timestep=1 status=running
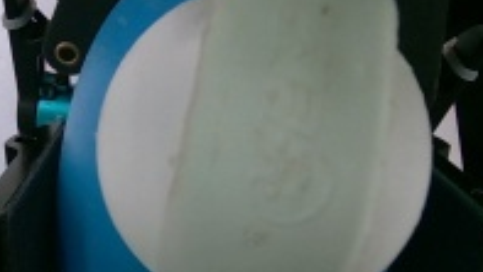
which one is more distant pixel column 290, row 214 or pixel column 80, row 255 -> Pixel column 80, row 255.
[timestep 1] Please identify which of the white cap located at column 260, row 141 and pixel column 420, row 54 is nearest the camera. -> The white cap located at column 260, row 141.
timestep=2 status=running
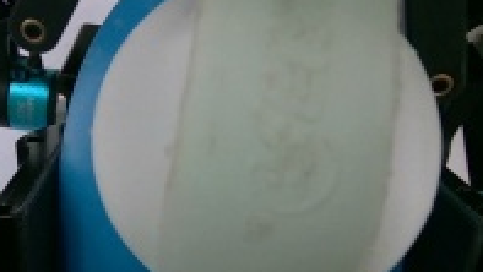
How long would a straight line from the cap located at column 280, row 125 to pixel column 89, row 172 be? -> 3.5 cm.
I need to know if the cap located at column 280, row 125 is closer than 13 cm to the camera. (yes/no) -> Yes.
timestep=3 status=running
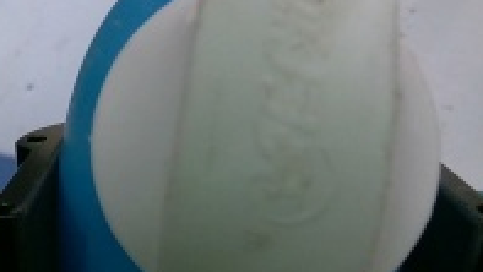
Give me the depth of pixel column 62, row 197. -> 8.5 cm.
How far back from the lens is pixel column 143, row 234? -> 6.7 cm.
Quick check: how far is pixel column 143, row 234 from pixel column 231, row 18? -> 2.9 cm.
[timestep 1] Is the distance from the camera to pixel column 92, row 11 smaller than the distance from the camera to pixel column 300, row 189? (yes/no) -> No.
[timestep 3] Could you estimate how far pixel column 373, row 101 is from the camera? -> 6.3 cm.
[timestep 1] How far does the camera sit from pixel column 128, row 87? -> 7.0 cm.
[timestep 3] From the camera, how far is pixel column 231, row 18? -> 6.1 cm.
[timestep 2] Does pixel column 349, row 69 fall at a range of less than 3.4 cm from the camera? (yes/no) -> No.
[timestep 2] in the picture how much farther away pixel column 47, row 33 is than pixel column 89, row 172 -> 5.1 cm.
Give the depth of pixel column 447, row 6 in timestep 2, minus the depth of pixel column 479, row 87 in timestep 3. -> -31.8 cm.
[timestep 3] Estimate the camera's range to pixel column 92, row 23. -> 44.0 cm.
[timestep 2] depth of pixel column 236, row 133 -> 6.1 cm.
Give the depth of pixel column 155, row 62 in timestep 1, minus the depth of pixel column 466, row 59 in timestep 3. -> -37.9 cm.
